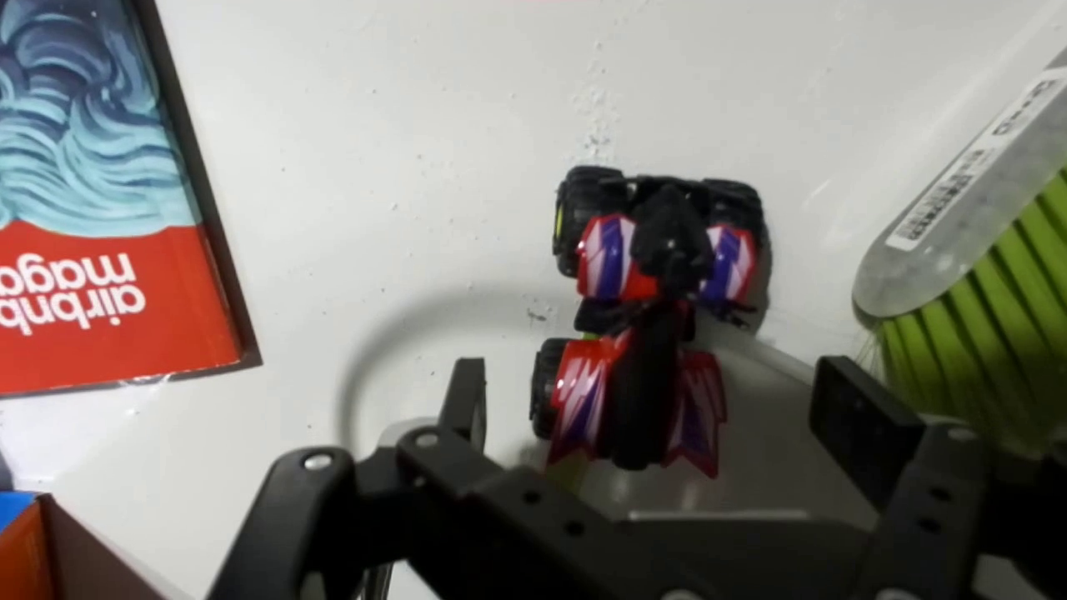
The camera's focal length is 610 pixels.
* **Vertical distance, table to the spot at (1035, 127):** 0.025 m
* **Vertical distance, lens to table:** 0.177 m
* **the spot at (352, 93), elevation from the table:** 0.000 m
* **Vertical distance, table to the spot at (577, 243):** 0.033 m
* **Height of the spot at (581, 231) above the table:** 0.033 m
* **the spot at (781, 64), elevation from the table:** 0.000 m
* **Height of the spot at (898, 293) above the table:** 0.028 m
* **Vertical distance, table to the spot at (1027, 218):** 0.033 m
